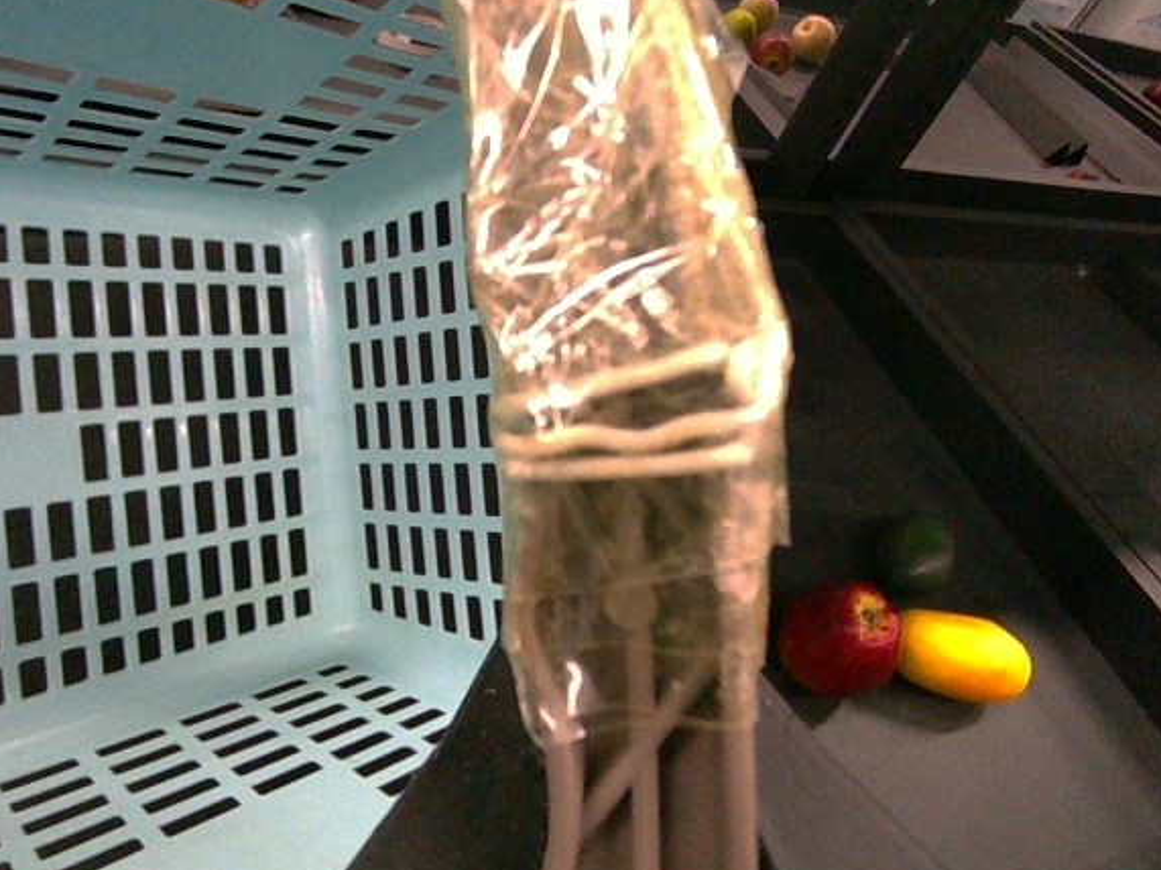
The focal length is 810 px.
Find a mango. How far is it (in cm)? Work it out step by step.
Location: (964, 655)
Endpoints: (958, 699), (972, 617)
Span in pixels = √((972 − 958)² + (699 − 617)²) = 83 px
Actual span ≈ 6.2 cm
Depth = focal length × actual span ÷ span in pixels = 810 × 6.2 ÷ 83 = 60.5 cm
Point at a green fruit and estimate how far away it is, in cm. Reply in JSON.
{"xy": [920, 551], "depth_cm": 66.3}
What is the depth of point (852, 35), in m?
0.840
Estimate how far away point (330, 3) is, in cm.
21.3
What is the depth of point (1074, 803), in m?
0.595
